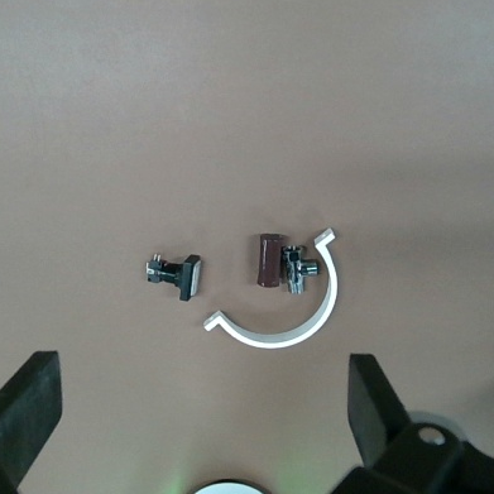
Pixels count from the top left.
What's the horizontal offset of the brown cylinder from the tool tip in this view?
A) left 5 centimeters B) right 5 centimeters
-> B)
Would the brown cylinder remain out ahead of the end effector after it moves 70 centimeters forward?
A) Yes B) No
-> B)
